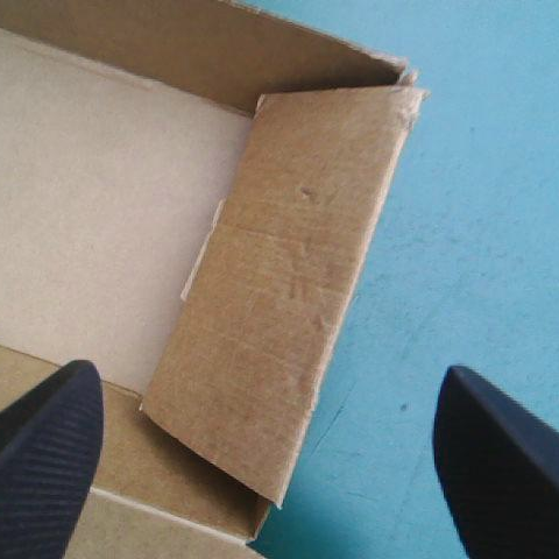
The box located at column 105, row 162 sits 346 millimetres from the camera.
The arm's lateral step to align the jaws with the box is 97 millimetres to the left.
